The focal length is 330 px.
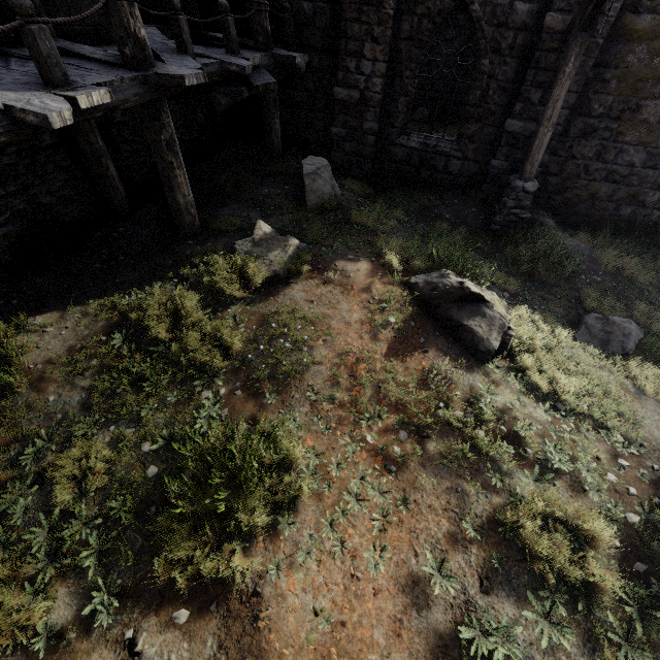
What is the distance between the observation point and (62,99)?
353cm

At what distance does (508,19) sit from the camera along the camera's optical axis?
7613 millimetres

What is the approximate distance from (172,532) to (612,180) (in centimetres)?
1244

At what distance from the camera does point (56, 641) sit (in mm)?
2707

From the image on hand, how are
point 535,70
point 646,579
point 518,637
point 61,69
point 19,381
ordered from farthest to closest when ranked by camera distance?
1. point 535,70
2. point 19,381
3. point 61,69
4. point 646,579
5. point 518,637

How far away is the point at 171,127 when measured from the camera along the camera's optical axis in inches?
210

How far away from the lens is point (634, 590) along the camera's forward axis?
2.90m

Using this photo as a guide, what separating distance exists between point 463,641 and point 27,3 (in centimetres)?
718

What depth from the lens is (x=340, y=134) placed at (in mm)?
9867

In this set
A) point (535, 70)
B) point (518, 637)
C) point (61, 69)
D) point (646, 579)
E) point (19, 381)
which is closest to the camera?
point (518, 637)

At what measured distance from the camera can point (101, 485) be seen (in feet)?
11.1

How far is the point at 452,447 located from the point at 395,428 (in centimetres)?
65

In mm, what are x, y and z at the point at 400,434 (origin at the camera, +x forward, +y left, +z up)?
(3846, -823, -1220)

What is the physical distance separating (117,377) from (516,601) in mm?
4952

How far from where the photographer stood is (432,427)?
392 cm

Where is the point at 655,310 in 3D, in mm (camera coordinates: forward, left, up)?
(6742, -6647, 390)

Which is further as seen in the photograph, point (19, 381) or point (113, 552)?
point (19, 381)

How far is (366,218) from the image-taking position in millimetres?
7090

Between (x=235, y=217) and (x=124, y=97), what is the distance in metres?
2.72

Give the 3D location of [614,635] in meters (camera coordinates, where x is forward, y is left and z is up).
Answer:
(2.69, -2.32, -2.49)

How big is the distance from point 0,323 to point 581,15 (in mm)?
11075

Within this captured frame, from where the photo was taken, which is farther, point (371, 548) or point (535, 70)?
point (535, 70)

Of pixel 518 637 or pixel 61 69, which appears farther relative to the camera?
pixel 61 69
